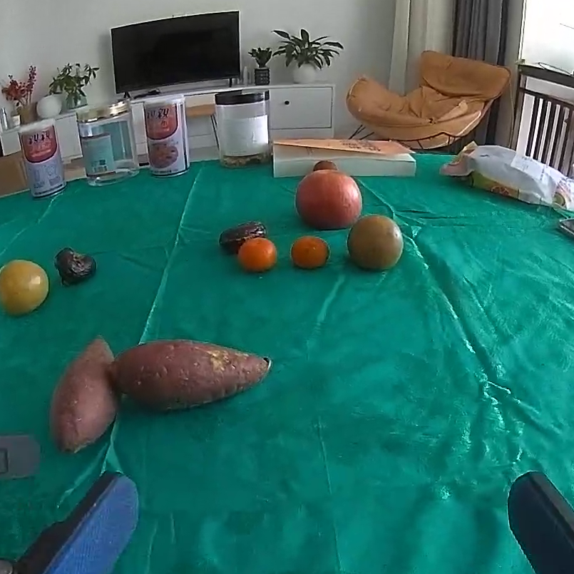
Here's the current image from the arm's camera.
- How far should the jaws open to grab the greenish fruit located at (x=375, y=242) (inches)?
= 1.9
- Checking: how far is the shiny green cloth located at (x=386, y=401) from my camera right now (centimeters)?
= 25.7
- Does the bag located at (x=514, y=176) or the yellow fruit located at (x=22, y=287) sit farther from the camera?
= bag
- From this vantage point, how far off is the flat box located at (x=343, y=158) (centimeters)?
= 57.1
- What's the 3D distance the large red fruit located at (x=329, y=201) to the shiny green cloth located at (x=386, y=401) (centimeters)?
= 23.5
